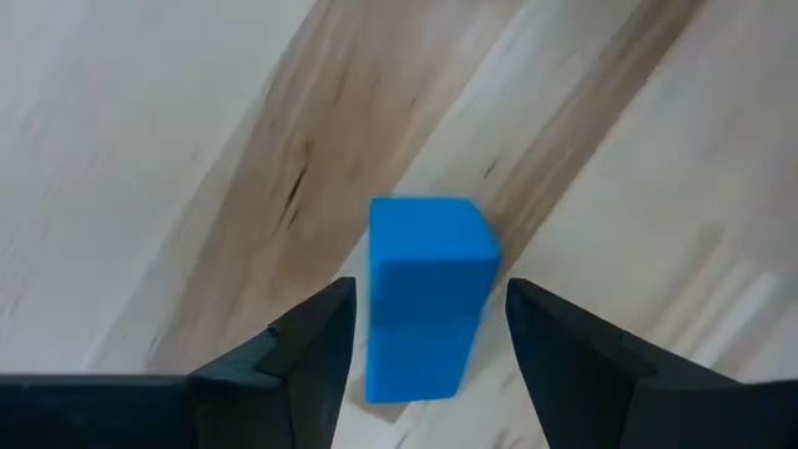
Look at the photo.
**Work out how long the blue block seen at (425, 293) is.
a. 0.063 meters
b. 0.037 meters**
a

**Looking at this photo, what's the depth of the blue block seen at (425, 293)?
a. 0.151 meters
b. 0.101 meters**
b

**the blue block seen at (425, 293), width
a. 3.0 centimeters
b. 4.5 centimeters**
a

